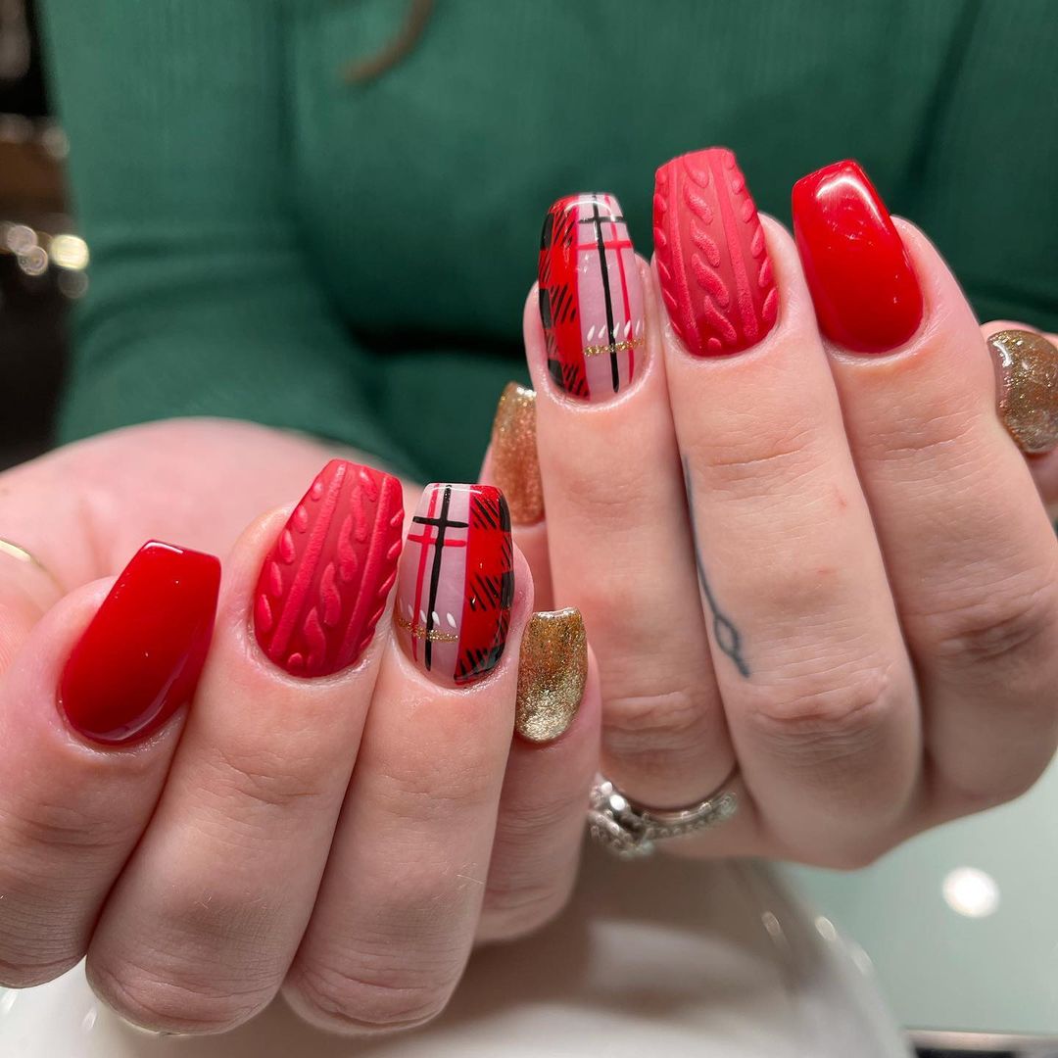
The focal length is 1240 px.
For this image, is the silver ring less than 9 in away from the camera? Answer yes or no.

yes

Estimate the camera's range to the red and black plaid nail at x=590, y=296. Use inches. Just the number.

4.1

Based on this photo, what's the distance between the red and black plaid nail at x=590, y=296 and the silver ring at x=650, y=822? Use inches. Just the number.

1.9

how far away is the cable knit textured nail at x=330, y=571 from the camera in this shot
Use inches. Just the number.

3.8

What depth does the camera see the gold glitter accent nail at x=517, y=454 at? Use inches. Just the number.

4.6

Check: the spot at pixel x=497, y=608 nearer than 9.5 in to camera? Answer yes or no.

yes

